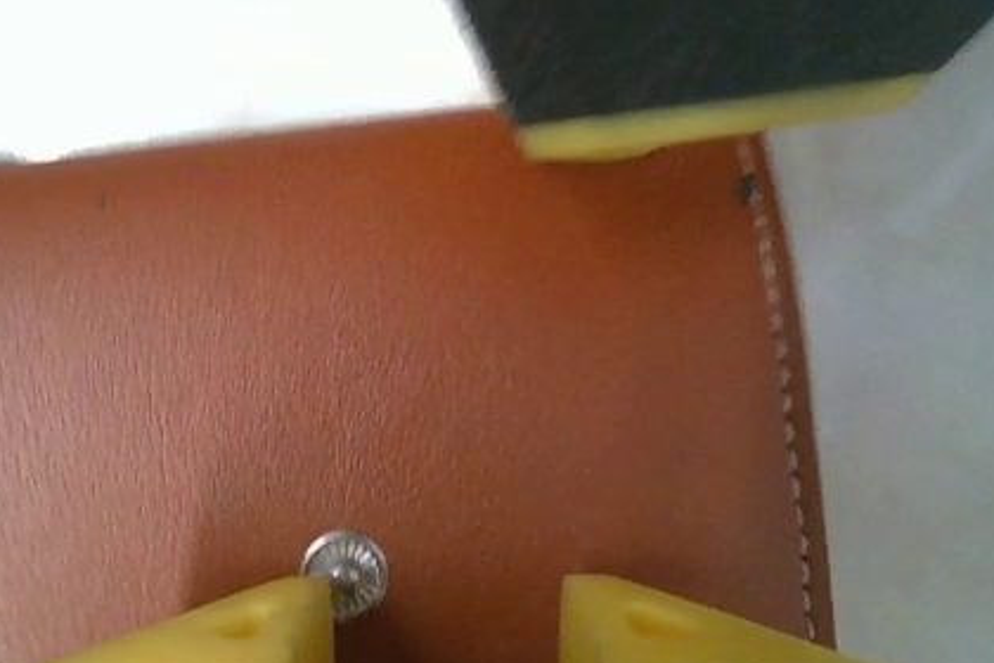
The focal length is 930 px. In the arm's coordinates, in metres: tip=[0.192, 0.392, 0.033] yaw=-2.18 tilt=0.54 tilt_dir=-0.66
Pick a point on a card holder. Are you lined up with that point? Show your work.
Card holder: pixel (301, 356)
Spot straight below the gripper: (447, 611)
Offset right in the image ~ -0.015 m
Offset up in the image ~ 0.027 m
Image right, in the arm's axes = (cos(yaw), sin(yaw)) = (cos(-2.18), sin(-2.18)) = (-0.572, -0.820)
Image up, in the arm's axes = (-sin(yaw), cos(yaw)) = (0.820, -0.572)
Move = offset right * image right + offset up * image up = -0.015 * (-0.572, -0.820) + 0.027 * (0.820, -0.572) = (0.031, -0.003) m
Goal = tip + move = (0.192, 0.392) + (0.031, -0.003) = (0.223, 0.389) m
Distance to move = sqrt(0.031**2 + (-0.003)**2) = 0.031 m
Lined up (within 0.02 m)? 0.031 >= 0.02, so no
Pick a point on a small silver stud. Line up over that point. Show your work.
Small silver stud: pixel (346, 574)
Spot straight below the gripper: (447, 611)
Offset right in the image ~ -0.010 m
Offset up in the image ~ 0.004 m
Image right, in the arm's axes = (cos(yaw), sin(yaw)) = (cos(-2.18), sin(-2.18)) = (-0.572, -0.820)
Image up, in the arm's axes = (-sin(yaw), cos(yaw)) = (0.820, -0.572)
Move = offset right * image right + offset up * image up = -0.010 * (-0.572, -0.820) + 0.004 * (0.820, -0.572) = (0.009, 0.006) m
Goal = tip + move = (0.192, 0.392) + (0.009, 0.006) = (0.201, 0.398) m
Distance to move = sqrt(0.009**2 + 0.006**2) = 0.011 m
Lined up to begin with (within 0.02 m)? 0.011 < 0.02, so yes
